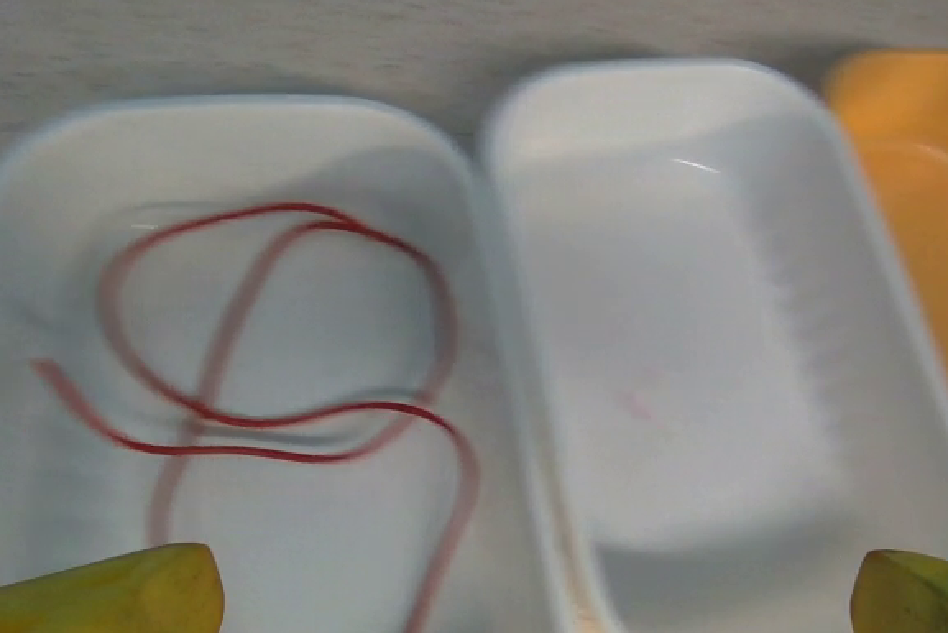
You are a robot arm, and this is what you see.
- How far to go forward till I'm level with the orange tray at (947, 127)? Use centimetres. Format: JSON
- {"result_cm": 32.1}
- How far must the jaws travel forward to reach the level of the white oval plastic tray at (322, 548)? Use centimetres. Format: JSON
- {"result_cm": 11.3}
- In the wrist view, how should the gripper be shifted to sit in line with the orange tray at (947, 127)? Use centimetres. Format: JSON Positive means right and up.
- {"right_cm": 23.6, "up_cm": 2.1}
- Do I correct left or right to get aligned with the white oval plastic tray at (322, 548)? Format: JSON
- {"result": "left"}
